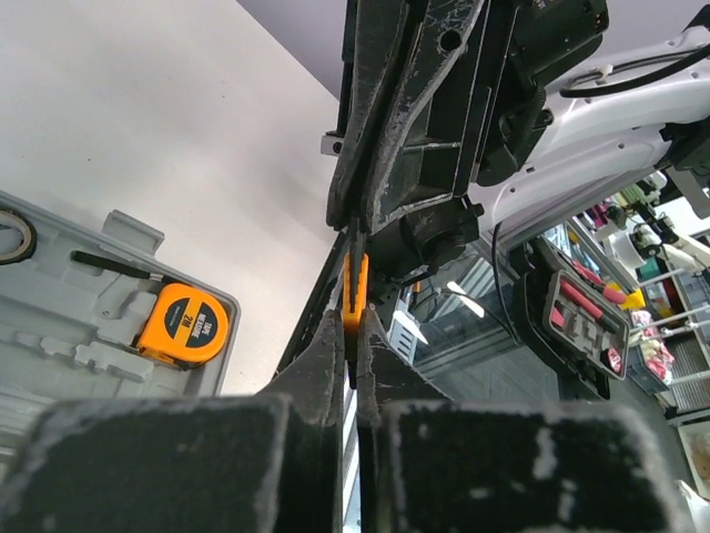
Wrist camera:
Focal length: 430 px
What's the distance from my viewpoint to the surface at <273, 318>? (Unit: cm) about 41.0 cm
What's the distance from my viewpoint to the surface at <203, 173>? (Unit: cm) about 43.3 cm
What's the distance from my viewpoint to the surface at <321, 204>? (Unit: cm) about 53.8 cm
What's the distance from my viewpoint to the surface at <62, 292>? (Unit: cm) about 28.4 cm
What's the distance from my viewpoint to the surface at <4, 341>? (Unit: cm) about 26.1 cm
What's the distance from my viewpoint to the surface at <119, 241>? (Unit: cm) about 31.8 cm
